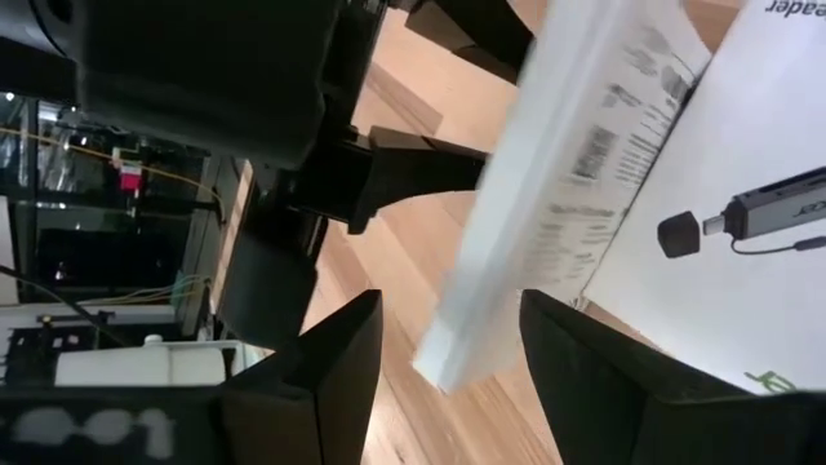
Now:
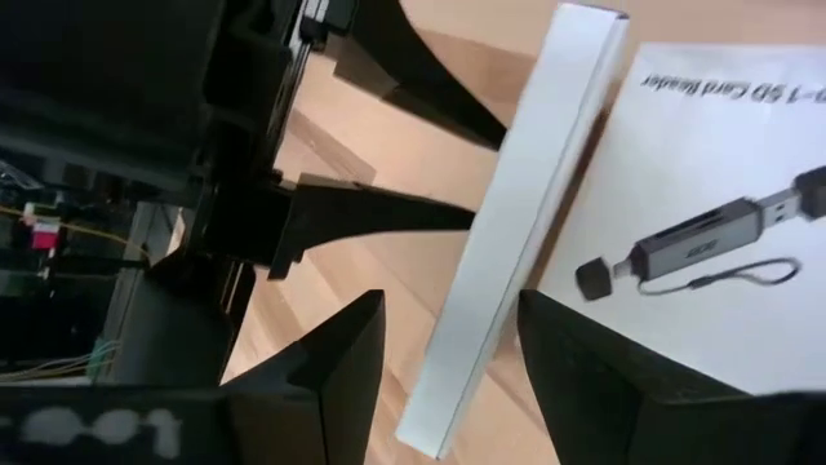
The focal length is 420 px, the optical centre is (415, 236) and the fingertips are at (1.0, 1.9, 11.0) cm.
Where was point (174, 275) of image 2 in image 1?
[264, 225]
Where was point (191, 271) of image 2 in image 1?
[279, 222]
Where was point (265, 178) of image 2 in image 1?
[343, 137]
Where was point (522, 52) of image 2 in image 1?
out of view
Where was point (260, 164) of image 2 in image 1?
[339, 124]
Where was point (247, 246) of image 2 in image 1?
[330, 202]
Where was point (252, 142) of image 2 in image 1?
[335, 104]
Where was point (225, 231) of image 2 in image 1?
[311, 189]
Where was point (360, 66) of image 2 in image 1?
[434, 21]
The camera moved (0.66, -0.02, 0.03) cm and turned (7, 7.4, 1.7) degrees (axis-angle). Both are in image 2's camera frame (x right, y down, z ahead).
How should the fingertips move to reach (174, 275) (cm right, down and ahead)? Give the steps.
Same point in image 1: (264, 225)
Lens distortion: small
With the camera's turn undone = (264, 225) rotated by (-7, -7.4, -1.7) degrees = (199, 283)
Shift in x = 199 - 174 = 25 px
Pixels from centre = 199 - 415 = -216 px
Depth = (focal length * move right - pixels from centre * move ahead) / shift = (420 * 0.66 - (-216) * 0.03) / 25 = (277.2 - (-6.48)) / 25 = 283.68 / 25 = 11.3 cm
Right of the camera = (x - centre x) * depth / focal length = (174 - 415) * 11.3 / 420 = -6.5 cm
Down from the camera = (y - centre y) * depth / focal length = (275 - 236) * 11.3 / 420 = 1.0 cm
From the fingertips = (right, down, depth) - fingertips = (-6.5, 1.0, 11.3) - (1.0, 1.9, 11.0) = (-7.5, -0.9, 0.3) cm
Is that point where the fingertips would close? no
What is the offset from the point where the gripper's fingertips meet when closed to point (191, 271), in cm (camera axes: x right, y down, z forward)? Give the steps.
Same point in image 1: (279, 222)
Lens distortion: small
With the camera's turn undone = (279, 222) rotated by (-7, -7.4, -1.7) degrees = (216, 279)
Shift in x = 216 - 191 = 25 px
Pixels from centre = 216 - 415 = -199 px
Depth = (focal length * move right - pixels from centre * move ahead) / shift = (420 * 0.66 - (-199) * 0.03) / 25 = (277.2 - (-5.97)) / 25 = 283.17 / 25 = 11.3 cm
Right of the camera = (x - centre x) * depth / focal length = (191 - 415) * 11.3 / 420 = -6.0 cm
Down from the camera = (y - centre y) * depth / focal length = (271 - 236) * 11.3 / 420 = 0.9 cm
From the fingertips = (right, down, depth) - fingertips = (-6.0, 0.9, 11.3) - (1.0, 1.9, 11.0) = (-7.0, -1.0, 0.3) cm
Is that point where the fingertips would close? no
